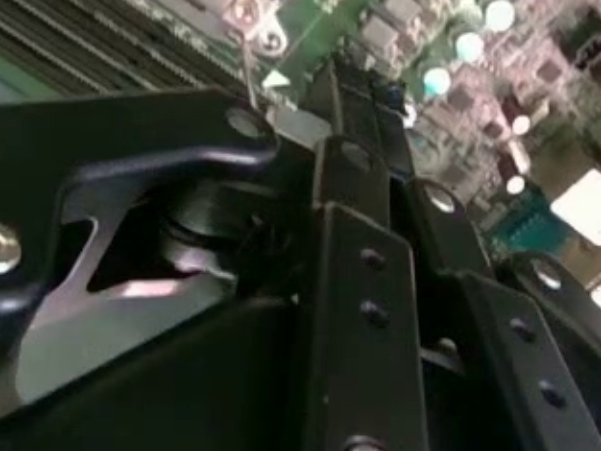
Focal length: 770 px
the camera and the surface at 313,382 less than 4.1 cm apart? Yes or no?

no

What's the depth of the surface at 300,344 in this frame?

8.0 cm

Tell me if the surface at 281,390 is beyond 10 cm from the camera. Yes or no?

no

The surface at 313,382 is how far from the surface at 281,390?

0.8 cm

